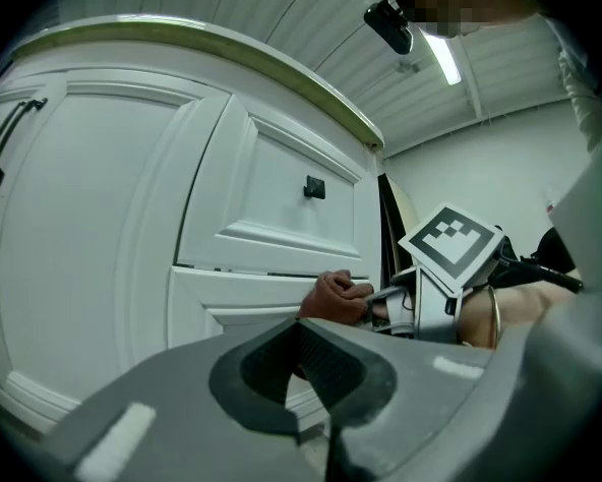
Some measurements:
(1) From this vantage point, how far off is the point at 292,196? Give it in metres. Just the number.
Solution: 0.197
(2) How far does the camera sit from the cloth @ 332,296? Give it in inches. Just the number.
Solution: 5.4
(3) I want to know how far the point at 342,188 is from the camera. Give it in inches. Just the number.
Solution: 10.2
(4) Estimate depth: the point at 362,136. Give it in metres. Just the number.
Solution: 0.315
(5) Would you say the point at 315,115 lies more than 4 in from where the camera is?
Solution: Yes.
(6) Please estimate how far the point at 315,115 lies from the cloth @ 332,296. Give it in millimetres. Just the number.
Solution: 308
